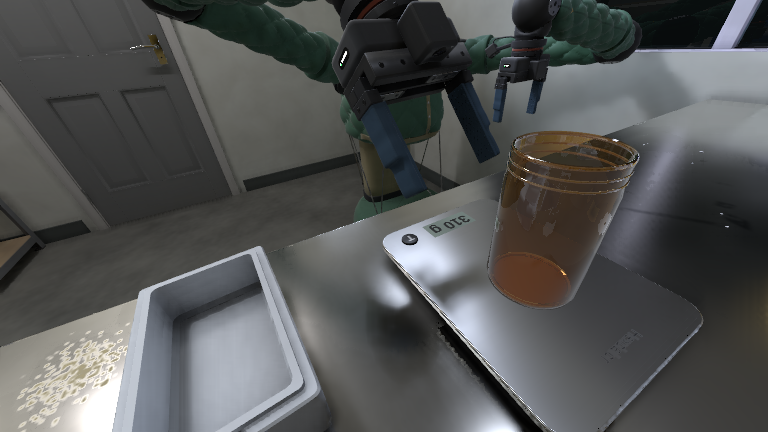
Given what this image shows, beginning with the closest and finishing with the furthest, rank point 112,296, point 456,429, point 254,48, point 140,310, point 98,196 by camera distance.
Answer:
point 456,429
point 140,310
point 254,48
point 112,296
point 98,196

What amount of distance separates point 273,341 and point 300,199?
1914mm

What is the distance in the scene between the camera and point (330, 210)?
6.140 ft

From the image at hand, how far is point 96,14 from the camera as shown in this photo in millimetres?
1435

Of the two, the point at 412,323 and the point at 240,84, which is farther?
the point at 240,84

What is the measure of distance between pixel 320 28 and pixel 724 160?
2.216m

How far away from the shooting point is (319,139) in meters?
2.311

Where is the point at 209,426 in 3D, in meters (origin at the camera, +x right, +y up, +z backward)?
(-0.109, -0.131, -0.168)

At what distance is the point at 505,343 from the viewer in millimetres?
190

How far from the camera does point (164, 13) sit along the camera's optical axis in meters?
0.501

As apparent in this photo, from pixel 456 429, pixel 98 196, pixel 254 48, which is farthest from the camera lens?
pixel 98 196

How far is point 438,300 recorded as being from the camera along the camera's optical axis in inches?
8.85

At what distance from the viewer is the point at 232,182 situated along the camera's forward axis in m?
2.115

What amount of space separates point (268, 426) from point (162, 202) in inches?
94.85

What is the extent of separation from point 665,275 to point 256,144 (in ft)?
7.576

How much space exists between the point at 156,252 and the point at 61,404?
1798mm

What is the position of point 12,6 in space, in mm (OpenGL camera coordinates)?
(-1796, 1013, -1303)

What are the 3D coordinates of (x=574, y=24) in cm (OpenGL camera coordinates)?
(41.5, 41.7, -58.7)

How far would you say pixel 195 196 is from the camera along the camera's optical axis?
204.9 cm

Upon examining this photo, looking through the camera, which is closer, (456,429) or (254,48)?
(456,429)

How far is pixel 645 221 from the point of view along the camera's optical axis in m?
0.324

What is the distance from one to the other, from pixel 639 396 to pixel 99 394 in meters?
0.373

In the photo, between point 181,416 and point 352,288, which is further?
point 352,288
